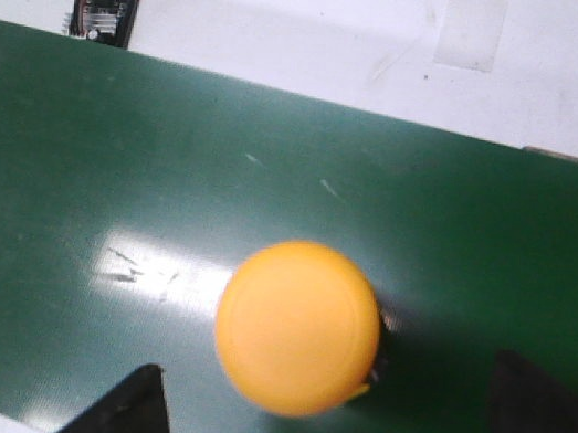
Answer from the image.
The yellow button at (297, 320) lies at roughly 5 inches from the camera.
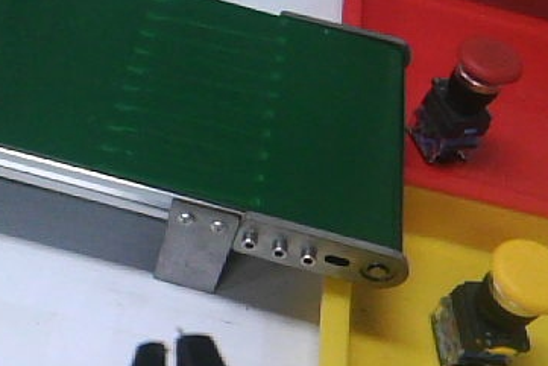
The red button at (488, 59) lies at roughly 17 inches from the camera.
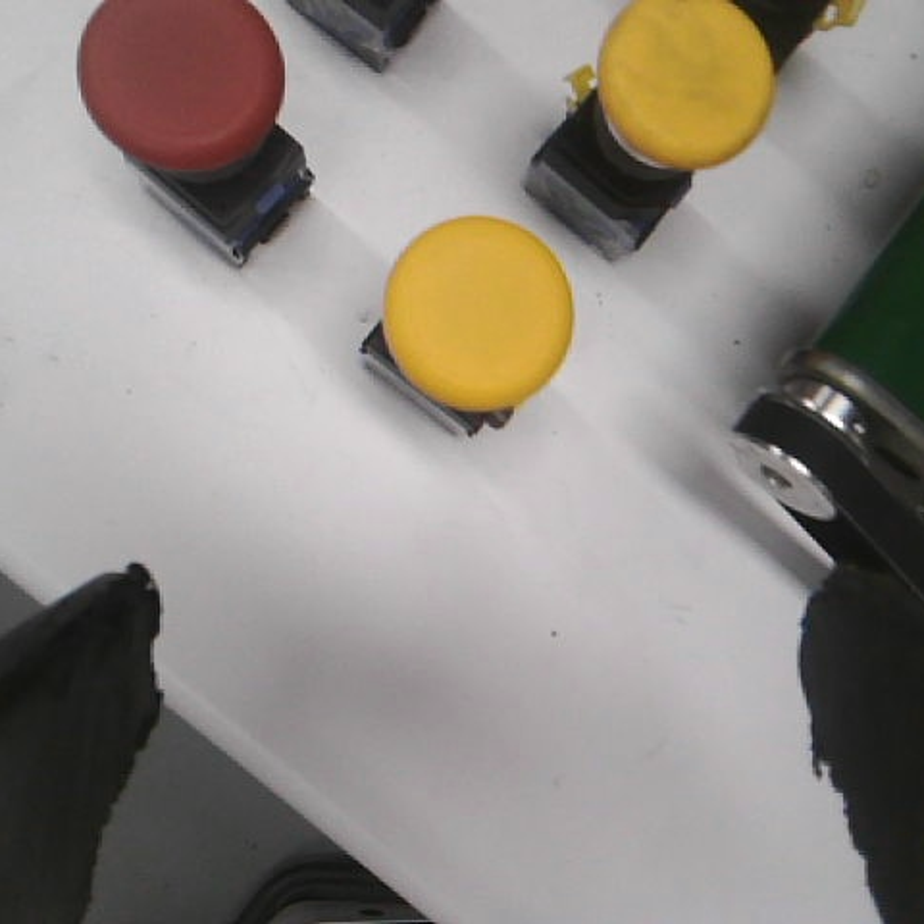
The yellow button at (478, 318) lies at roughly 7 inches from the camera.
